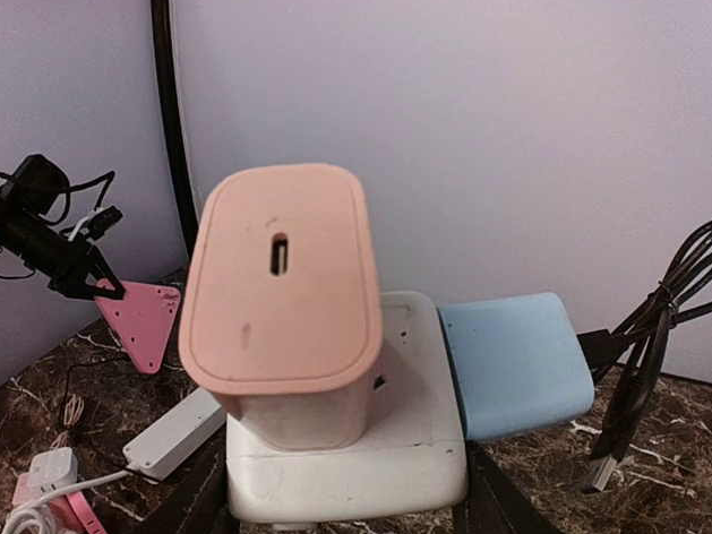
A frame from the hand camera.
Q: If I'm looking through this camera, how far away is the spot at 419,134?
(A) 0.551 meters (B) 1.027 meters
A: A
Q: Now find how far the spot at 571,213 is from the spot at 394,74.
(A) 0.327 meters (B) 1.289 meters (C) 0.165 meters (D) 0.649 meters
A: A
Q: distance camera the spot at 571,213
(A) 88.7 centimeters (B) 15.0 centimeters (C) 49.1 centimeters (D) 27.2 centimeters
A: C
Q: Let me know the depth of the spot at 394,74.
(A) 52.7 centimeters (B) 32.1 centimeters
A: A
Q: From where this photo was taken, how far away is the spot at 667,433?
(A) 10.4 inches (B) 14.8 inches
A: B
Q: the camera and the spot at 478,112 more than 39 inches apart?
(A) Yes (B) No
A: B
